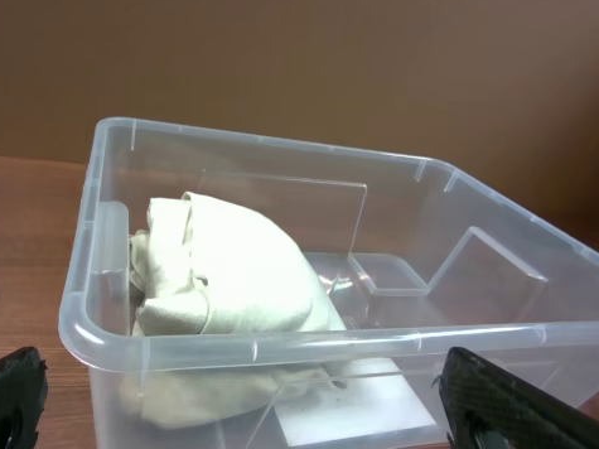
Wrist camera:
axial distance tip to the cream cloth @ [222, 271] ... 17.2 cm.
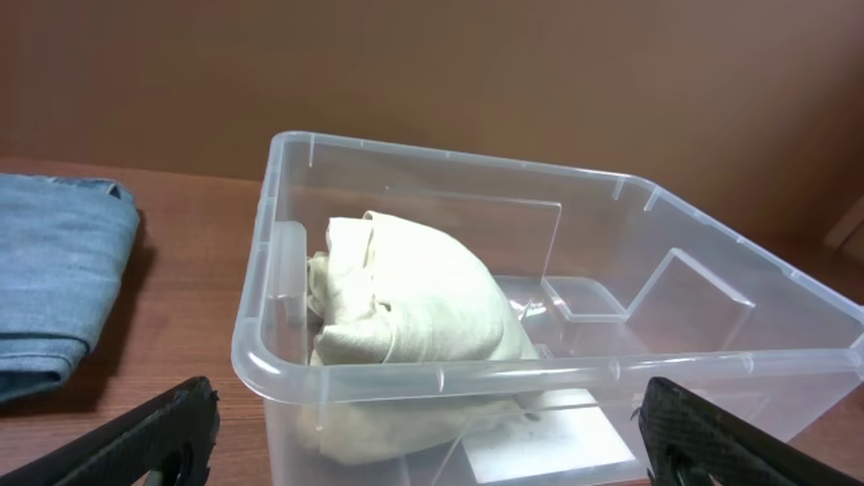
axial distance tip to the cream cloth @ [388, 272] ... 20.4 cm.
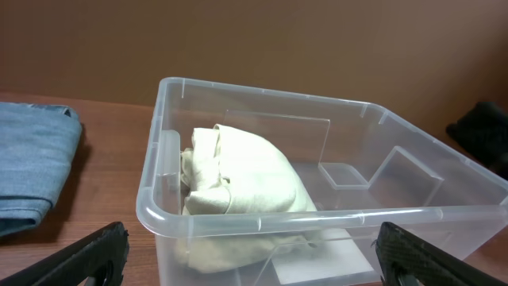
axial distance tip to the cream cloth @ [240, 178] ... 15.6 cm.
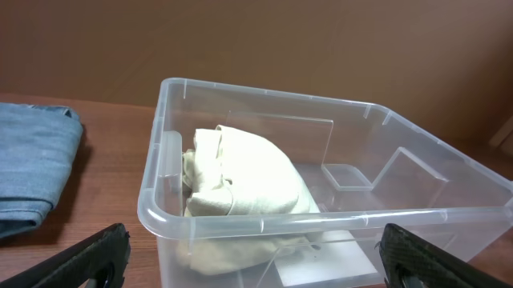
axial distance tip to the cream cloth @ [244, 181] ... 16.0 cm.
